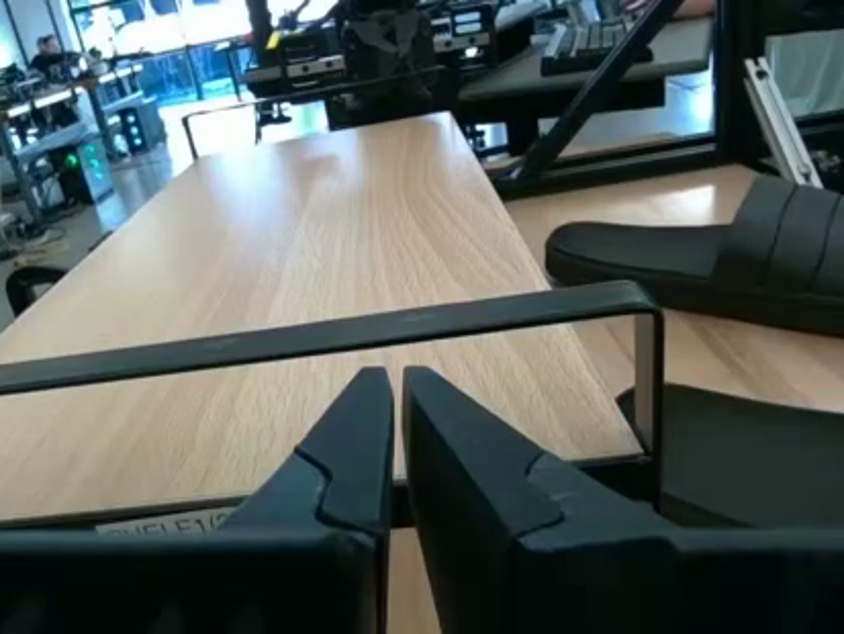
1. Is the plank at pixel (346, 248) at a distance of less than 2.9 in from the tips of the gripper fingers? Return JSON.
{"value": false}
